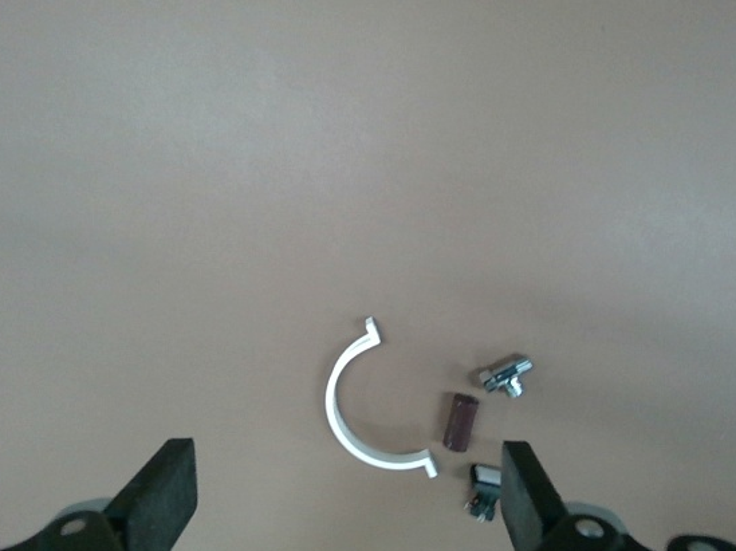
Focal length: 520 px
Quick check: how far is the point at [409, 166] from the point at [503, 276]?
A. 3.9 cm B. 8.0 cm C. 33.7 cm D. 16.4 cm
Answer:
D. 16.4 cm
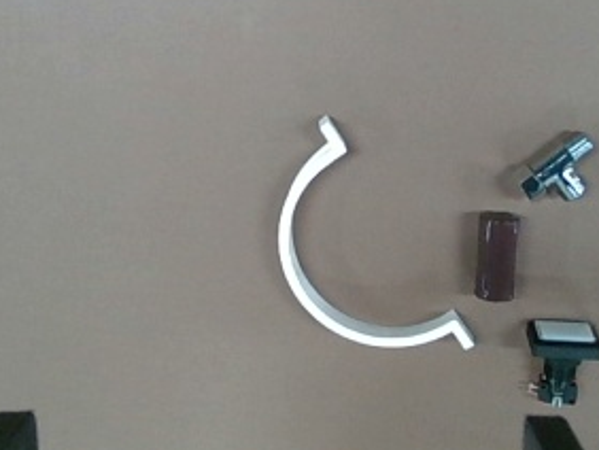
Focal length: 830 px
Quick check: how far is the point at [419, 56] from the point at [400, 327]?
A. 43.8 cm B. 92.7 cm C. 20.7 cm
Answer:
C. 20.7 cm
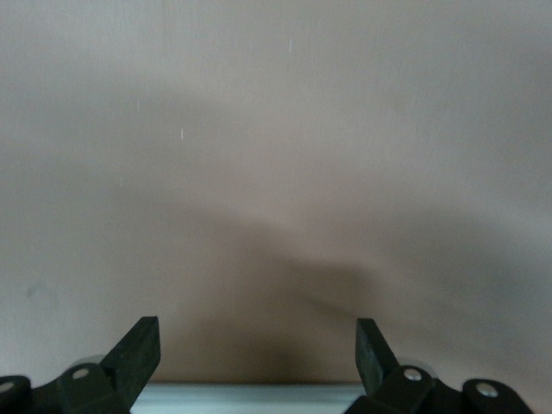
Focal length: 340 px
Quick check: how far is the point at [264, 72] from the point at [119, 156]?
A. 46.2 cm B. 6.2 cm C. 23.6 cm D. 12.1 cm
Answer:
D. 12.1 cm
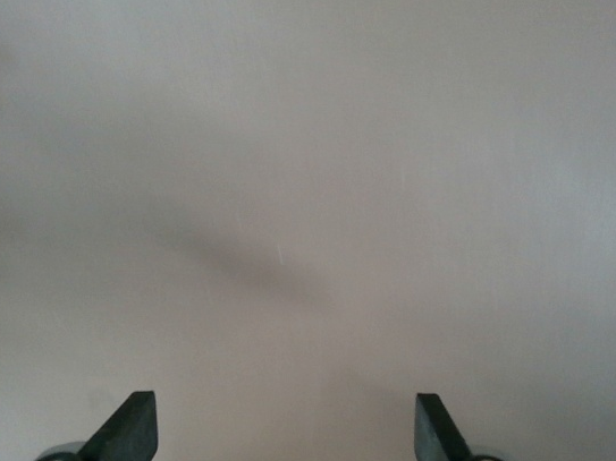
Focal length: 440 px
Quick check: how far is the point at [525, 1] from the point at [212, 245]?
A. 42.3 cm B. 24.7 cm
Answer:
B. 24.7 cm
